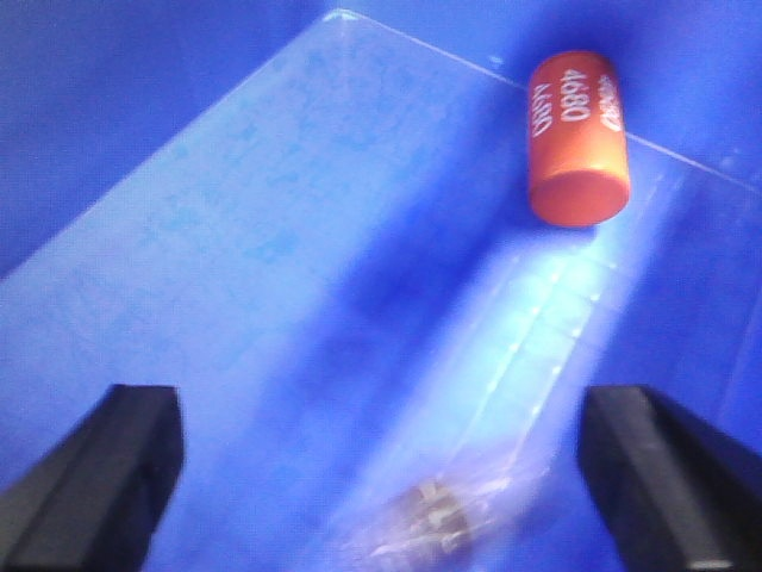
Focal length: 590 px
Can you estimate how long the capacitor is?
9.0 centimetres
